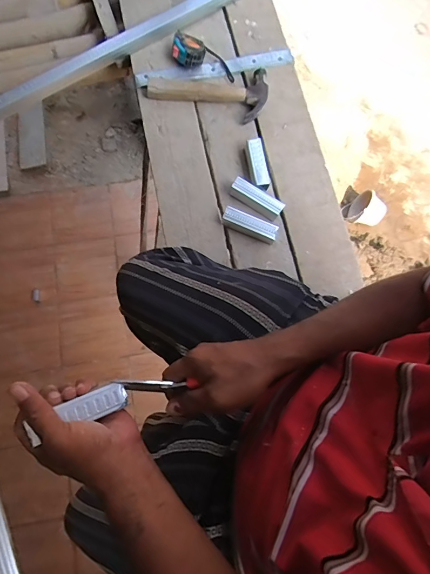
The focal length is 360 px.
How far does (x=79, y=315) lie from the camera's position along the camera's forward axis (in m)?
2.115

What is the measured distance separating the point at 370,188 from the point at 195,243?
2.334 metres

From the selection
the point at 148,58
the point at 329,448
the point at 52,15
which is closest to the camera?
the point at 329,448

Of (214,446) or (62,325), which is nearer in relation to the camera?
(214,446)

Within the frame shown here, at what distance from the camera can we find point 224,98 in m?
0.755

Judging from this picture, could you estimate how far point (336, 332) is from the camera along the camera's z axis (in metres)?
0.389

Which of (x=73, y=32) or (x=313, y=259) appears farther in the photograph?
(x=73, y=32)

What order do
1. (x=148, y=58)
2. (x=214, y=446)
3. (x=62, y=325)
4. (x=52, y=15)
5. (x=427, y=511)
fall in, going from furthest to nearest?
(x=62, y=325)
(x=52, y=15)
(x=148, y=58)
(x=214, y=446)
(x=427, y=511)

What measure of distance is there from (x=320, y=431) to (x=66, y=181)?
2410mm

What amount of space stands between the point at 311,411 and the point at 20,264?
222.6 cm

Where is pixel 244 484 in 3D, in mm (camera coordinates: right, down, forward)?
(32, 216, 395)

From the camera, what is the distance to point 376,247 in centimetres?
249.7

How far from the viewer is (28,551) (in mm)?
1752

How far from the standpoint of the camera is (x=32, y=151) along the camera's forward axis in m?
2.242

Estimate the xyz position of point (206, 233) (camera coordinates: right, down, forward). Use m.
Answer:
(-0.018, -0.103, 0.691)

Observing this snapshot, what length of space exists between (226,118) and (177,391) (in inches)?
23.54

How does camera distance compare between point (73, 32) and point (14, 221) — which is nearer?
point (73, 32)

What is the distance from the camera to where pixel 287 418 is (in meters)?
0.369

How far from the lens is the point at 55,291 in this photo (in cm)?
213.8

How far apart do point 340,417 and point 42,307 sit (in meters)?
2.102

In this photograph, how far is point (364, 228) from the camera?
8.374 feet

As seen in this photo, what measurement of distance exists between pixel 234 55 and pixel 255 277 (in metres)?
0.552

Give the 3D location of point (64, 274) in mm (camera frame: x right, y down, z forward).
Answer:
(-938, -75, 2173)
